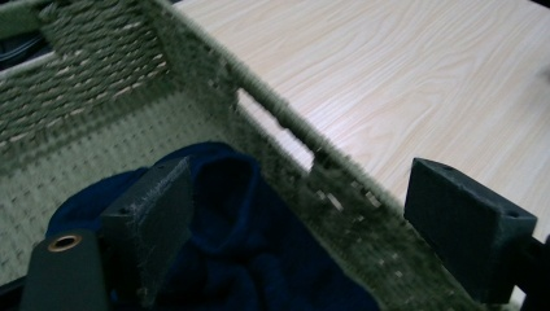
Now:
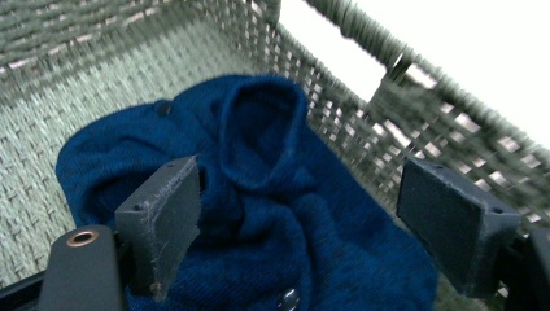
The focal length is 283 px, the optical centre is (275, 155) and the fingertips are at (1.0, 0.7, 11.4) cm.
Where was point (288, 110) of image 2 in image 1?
[246, 180]
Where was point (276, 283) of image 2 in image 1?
out of view
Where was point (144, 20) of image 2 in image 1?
[131, 92]
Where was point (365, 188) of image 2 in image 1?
[320, 241]
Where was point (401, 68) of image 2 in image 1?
[322, 156]
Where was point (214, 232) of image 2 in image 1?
[181, 292]
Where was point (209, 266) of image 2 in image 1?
out of view
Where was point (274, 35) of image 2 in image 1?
[235, 114]
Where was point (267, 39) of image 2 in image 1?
[231, 116]
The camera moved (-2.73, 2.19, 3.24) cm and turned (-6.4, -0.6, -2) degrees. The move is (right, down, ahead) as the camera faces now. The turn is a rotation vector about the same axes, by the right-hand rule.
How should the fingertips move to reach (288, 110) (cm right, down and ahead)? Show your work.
Match in image 1: (246, 180)
Lens distortion: small
Corrected for the turn = (246, 180) rotated by (6.4, 0.6, 2) degrees = (249, 147)
Disparity in x = 249 - 288 = -39 px
Pixels from centre = 249 - 275 = -26 px
Depth = (focal length * move right - pixels from centre * move ahead) / disparity = (283 * (-2.73) - (-26) * 3.24) / (-39) = (-772.59 - (-84.24)) / (-39) = -688.35 / (-39) = 17.7 cm
Right of the camera = (x - centre x) * depth / focal length = (288 - 275) * 17.7 / 283 = 0.8 cm
Down from the camera = (y - centre y) * depth / focal length = (110 - 155) * 17.7 / 283 = -2.8 cm
From the fingertips = (right, down, depth) - fingertips = (0.8, -2.8, 17.7) - (1.0, 0.7, 11.4) = (-0.2, -3.5, 6.3) cm
Would closing now pinch that exact spot? no
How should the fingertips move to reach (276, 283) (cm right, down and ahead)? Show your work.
Match in image 1: out of view, so can't triangulate
Estimated depth ~ 13.7 cm
Right of the camera = (x - centre x) * depth / focal length = (276 - 275) * 13.7 / 283 = 0.0 cm
Down from the camera = (y - centre y) * depth / focal length = (283 - 155) * 13.7 / 283 = 6.2 cm
From the fingertips = (right, down, depth) - fingertips = (0.0, 6.2, 13.7) - (1.0, 0.7, 11.4) = (-1.0, 5.5, 2.3) cm
Would closing now pinch that exact spot? no
